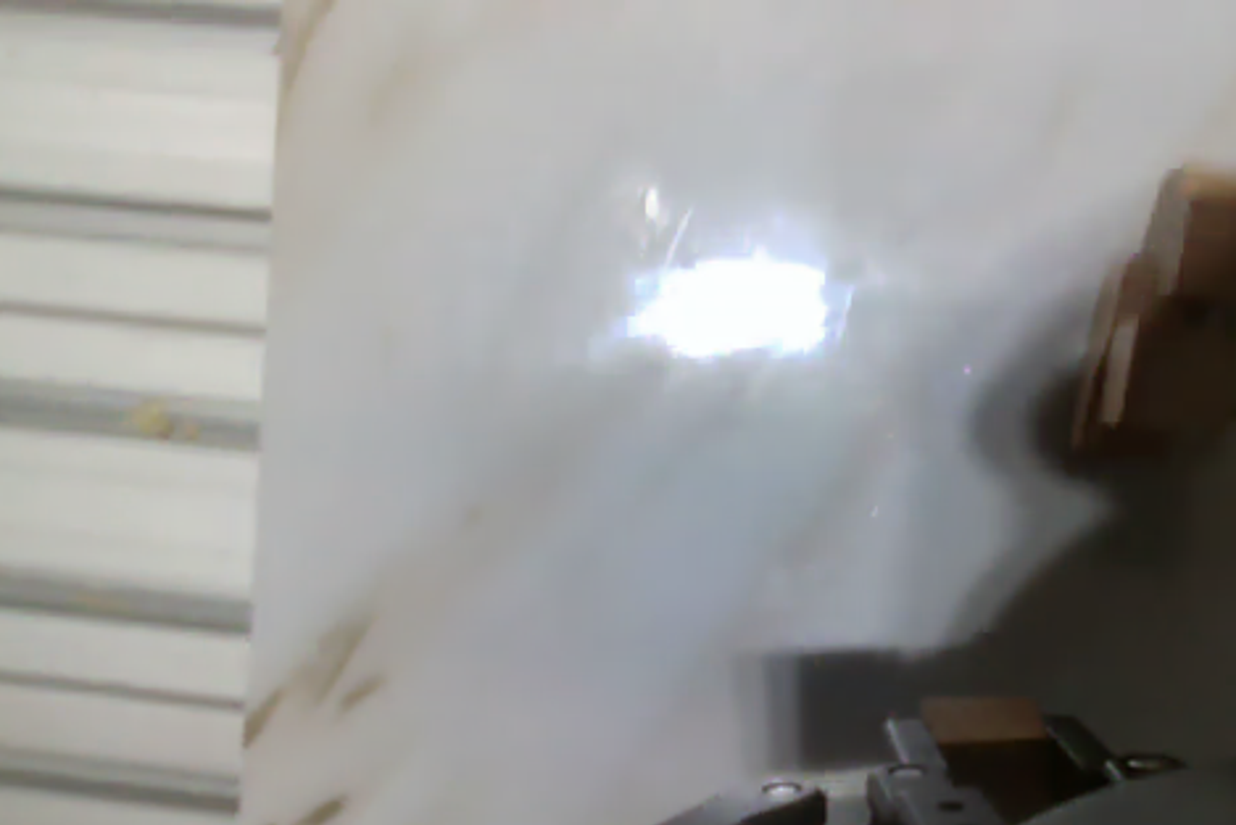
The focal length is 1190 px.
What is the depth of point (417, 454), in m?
0.283
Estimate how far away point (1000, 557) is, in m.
0.276
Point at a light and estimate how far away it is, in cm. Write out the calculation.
Position in the image: (728, 304)
Opposite edges: (637, 309), (829, 299)
Span in the image = sqrt((829 - 637)^2 + (309 - 299)^2) = 192 px
Actual span ≈ 4.5 cm
Depth = focal length * actual span / span in the image = 1190 * 4.5 / 192 = 27.9 cm
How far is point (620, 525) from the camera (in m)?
0.281
